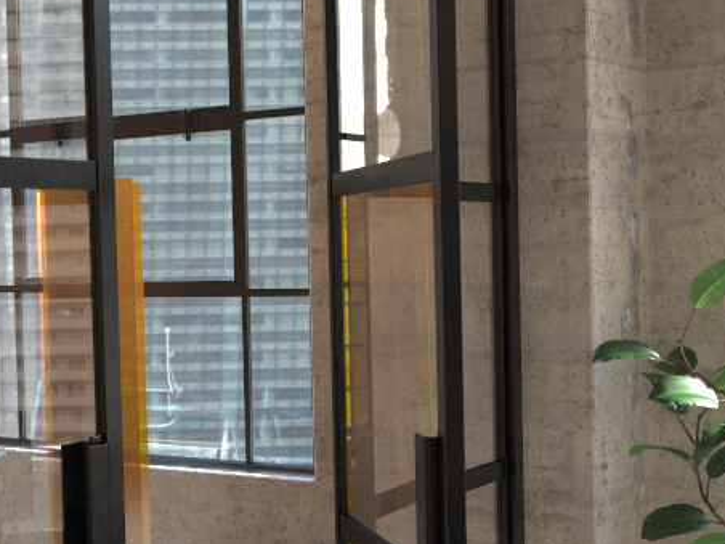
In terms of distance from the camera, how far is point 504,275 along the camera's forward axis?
12.9ft

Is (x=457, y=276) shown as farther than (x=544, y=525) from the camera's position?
No

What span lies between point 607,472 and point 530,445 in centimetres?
22

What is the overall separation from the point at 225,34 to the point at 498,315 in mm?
1719

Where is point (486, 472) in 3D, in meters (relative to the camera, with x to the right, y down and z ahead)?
(0.33, 0.54, 3.84)

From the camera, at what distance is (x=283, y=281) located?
4972mm

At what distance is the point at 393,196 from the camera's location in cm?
273

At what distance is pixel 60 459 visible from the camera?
7.86 ft

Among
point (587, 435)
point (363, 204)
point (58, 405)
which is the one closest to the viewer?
point (58, 405)

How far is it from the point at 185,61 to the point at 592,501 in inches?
89.1

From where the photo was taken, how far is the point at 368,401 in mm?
2951

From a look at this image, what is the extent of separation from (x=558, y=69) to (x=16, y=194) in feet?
6.48

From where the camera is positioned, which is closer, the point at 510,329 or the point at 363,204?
the point at 363,204

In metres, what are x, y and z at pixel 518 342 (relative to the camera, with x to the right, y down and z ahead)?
(0.43, 0.19, 3.96)

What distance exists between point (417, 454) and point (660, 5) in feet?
7.07

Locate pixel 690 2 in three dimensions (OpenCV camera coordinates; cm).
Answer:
(93, -77, 417)

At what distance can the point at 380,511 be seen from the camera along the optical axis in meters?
2.88

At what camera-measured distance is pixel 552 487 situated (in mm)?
3943

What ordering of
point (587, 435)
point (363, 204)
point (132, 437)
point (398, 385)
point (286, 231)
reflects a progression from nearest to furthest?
1. point (398, 385)
2. point (363, 204)
3. point (587, 435)
4. point (132, 437)
5. point (286, 231)

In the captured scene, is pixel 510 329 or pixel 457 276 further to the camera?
pixel 510 329

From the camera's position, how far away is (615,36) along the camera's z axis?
159 inches

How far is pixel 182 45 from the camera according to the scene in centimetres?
516

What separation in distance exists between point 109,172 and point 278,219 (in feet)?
8.14
